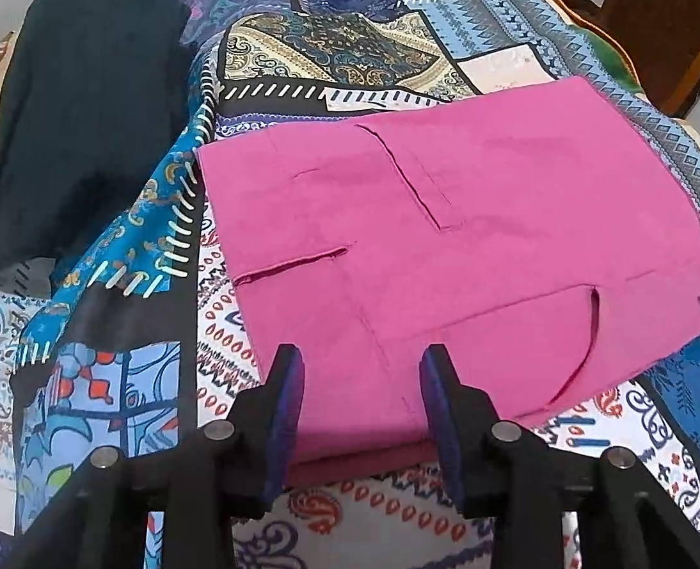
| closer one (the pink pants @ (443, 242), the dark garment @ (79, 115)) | pink pants |
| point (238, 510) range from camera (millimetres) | 68 |
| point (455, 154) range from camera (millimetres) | 224 |
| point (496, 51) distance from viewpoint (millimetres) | 354 |
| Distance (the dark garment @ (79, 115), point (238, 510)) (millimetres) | 299 |
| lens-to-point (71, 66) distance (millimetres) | 250 |
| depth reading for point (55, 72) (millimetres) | 249 |
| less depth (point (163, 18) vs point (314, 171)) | point (314, 171) |
